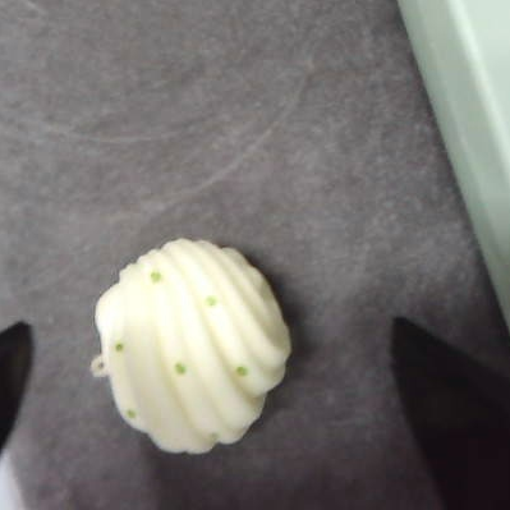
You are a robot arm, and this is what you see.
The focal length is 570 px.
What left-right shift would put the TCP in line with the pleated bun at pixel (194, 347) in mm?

Left by 5 mm

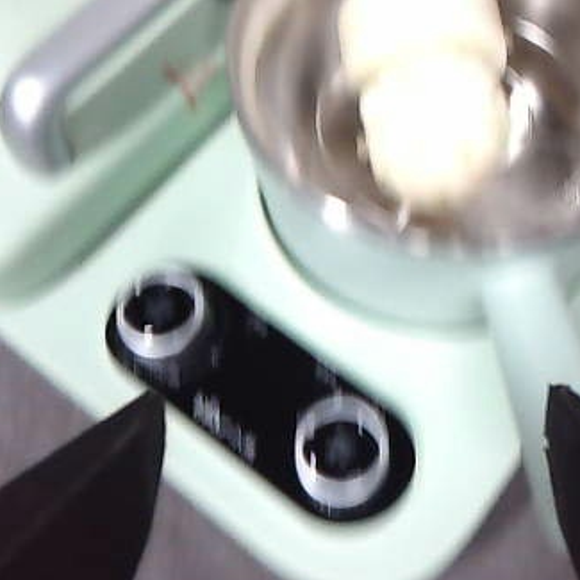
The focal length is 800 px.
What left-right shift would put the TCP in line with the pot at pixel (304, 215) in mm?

Left by 16 mm

